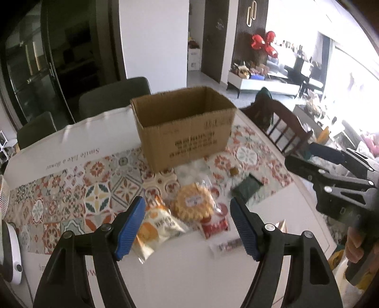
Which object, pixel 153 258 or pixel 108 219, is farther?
pixel 108 219

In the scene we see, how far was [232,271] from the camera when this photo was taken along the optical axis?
9.00 inches

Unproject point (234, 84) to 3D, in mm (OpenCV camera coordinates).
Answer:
(786, -1298, 2140)

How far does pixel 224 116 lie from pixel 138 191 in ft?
0.898

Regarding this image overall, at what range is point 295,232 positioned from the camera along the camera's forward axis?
0.885 feet

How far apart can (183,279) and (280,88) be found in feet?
10.897

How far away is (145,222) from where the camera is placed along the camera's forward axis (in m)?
0.249

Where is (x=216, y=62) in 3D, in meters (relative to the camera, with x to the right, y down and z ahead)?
(0.577, -2.047, 2.470)

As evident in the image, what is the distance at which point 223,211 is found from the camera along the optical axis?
317 mm

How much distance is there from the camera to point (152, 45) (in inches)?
37.34

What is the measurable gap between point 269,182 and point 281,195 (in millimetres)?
55

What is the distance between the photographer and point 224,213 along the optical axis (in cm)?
31.5

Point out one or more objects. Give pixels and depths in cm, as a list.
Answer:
- open cardboard box (187,132): 31.2 cm

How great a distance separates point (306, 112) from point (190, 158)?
6.472 ft

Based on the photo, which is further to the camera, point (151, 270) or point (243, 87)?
point (243, 87)

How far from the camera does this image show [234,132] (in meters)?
0.497

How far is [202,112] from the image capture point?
1.530 feet
